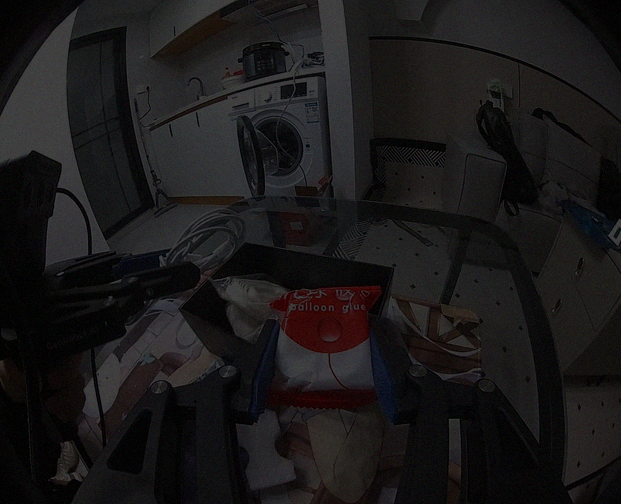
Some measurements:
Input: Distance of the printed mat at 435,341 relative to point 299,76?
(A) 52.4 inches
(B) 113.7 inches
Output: (A)
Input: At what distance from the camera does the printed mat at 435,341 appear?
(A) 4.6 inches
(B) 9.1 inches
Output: (B)
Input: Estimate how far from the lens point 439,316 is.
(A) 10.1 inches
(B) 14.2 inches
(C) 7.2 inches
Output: (A)
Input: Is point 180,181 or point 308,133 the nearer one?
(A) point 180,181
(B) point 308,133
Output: (B)
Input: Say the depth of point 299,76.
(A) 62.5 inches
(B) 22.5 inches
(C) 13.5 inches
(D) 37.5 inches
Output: (D)
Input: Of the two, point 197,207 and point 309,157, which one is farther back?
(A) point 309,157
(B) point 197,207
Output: (B)
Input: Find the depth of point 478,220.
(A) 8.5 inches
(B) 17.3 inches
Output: (B)
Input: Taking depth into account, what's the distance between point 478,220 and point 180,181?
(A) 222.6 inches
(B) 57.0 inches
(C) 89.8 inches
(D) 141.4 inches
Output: (C)
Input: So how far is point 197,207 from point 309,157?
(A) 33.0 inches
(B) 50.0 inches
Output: (B)
